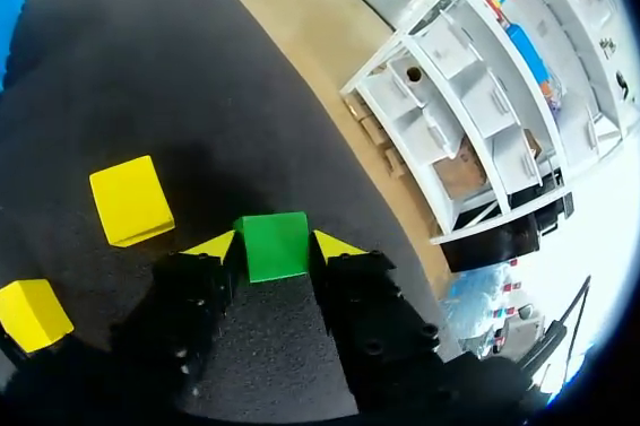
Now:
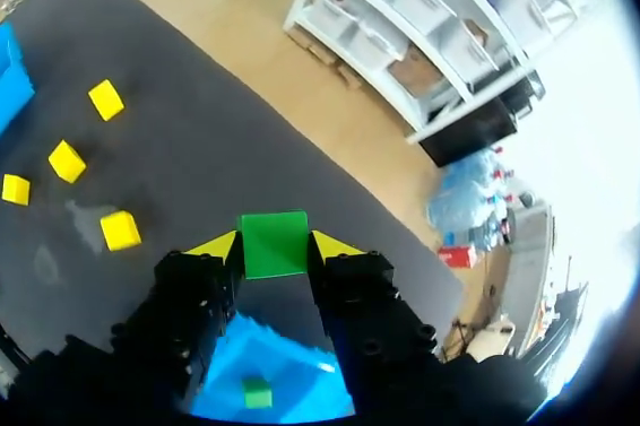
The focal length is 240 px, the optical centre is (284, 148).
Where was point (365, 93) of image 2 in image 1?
[405, 183]
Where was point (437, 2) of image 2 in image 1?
[506, 107]
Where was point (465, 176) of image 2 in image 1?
[476, 285]
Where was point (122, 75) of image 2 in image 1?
[175, 126]
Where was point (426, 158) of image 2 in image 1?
[443, 262]
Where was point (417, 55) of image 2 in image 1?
[468, 156]
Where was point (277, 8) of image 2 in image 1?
[336, 67]
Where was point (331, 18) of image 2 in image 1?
[396, 97]
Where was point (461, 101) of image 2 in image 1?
[498, 212]
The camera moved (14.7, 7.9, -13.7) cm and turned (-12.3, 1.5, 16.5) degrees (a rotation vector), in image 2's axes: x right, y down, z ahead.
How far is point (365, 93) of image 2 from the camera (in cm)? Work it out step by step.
In image 1: (405, 183)
Lens distortion: too large to triangulate
Estimated depth: about 140.9 cm
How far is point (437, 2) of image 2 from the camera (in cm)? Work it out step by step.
In image 1: (506, 107)
Lens distortion: too large to triangulate
Estimated depth: about 76.0 cm
